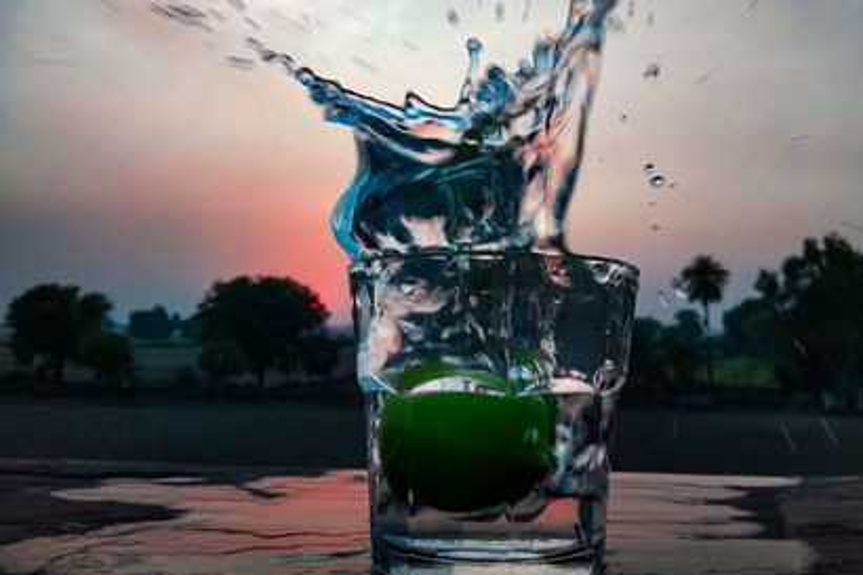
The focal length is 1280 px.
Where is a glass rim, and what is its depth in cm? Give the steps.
Location: (489, 255)
Endpoints: (352, 260), (638, 268)
Apparent span = sqrt((638 - 352)^2 + (268 - 260)^2) = 286 px
Physical span ≈ 8.3 cm
Depth = focal length * physical span / apparent span = 1280 * 8.3 / 286 = 37.1 cm
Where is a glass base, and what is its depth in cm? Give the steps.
Location: (483, 565)
Endpoints: (373, 563), (600, 569)
Apparent span = sqrt((600 - 373)^2 + (569 - 563)^2) = 227 px
Physical span ≈ 6.4 cm
Depth = focal length * physical span / apparent span = 1280 * 6.4 / 227 = 36.1 cm
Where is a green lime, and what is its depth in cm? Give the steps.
Location: (466, 447)
Endpoints: (379, 451), (554, 443)
Apparent span = sqrt((554 - 379)^2 + (451 - 443)^2) = 175 px
Physical span ≈ 5.0 cm
Depth = focal length * physical span / apparent span = 1280 * 5.0 / 175 = 36.6 cm
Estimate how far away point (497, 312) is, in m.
0.375
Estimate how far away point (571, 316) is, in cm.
38.7
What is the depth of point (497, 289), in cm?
37.3
